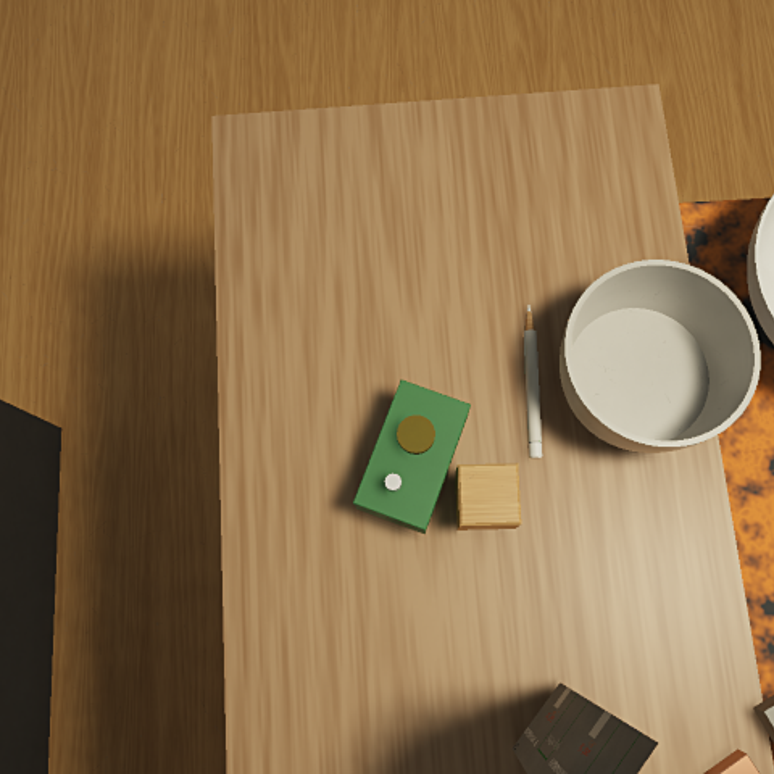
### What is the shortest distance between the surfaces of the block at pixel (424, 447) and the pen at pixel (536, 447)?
4 centimeters

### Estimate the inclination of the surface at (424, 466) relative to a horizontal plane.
0°

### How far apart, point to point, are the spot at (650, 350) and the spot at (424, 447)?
16 centimeters

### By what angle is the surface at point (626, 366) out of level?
0°

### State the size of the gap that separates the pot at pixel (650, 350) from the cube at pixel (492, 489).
5 centimeters

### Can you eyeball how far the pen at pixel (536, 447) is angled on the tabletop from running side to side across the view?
90°

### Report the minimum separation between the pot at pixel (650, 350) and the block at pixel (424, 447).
5 centimeters

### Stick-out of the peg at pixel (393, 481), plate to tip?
1 centimeter

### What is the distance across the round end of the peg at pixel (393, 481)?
1 centimeter

